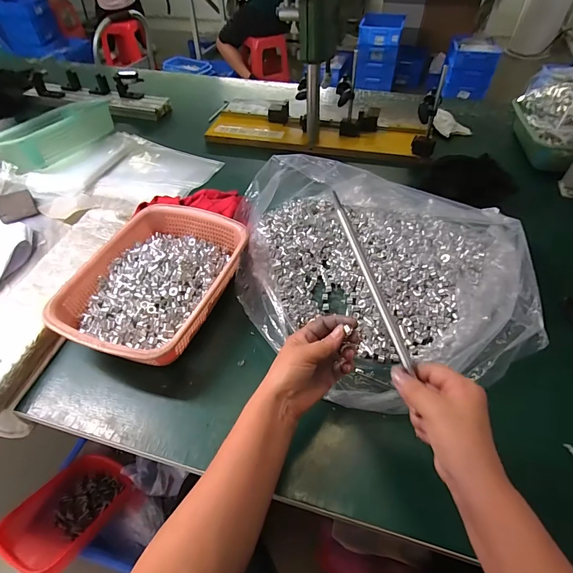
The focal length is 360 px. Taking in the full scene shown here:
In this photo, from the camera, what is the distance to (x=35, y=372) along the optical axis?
514 mm

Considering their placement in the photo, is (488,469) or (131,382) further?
(131,382)

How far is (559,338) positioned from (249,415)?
1.634 feet

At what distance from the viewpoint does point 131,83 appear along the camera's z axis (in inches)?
42.25

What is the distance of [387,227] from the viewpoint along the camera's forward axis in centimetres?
66.4

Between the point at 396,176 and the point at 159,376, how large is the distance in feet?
2.42

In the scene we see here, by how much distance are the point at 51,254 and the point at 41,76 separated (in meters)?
0.83

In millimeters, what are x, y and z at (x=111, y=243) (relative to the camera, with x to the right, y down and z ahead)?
(-292, -71, 601)

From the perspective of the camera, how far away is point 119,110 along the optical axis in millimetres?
1025

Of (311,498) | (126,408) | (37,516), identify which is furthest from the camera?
(37,516)

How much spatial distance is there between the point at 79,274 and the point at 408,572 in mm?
856

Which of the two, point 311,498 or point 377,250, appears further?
point 377,250

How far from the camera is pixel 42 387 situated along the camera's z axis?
508mm

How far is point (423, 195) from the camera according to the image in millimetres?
665

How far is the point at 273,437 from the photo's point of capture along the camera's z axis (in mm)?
384

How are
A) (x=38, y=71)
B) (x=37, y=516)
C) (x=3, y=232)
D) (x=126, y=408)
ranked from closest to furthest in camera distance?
(x=126, y=408)
(x=3, y=232)
(x=37, y=516)
(x=38, y=71)

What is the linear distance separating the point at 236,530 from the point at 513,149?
3.322 feet

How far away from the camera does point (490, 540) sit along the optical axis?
0.29 metres

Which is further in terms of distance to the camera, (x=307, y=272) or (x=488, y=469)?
(x=307, y=272)

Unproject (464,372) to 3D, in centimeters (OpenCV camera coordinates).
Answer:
(24.3, 11.7, 49.0)

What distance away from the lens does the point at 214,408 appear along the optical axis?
19.17 inches

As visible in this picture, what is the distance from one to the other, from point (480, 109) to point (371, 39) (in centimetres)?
177.8

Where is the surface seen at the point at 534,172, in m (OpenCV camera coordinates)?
(0.583, -0.268, 0.842)
